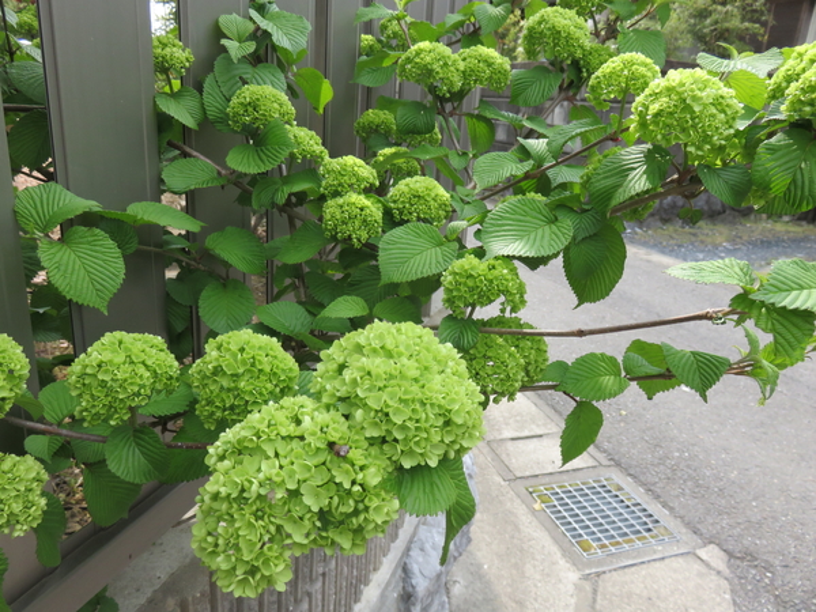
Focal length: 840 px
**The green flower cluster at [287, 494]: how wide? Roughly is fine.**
10 centimeters

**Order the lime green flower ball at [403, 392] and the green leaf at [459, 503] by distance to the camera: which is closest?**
The lime green flower ball

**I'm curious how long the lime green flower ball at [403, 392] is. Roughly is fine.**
10 centimeters

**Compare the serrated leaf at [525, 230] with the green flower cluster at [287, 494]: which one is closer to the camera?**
The green flower cluster

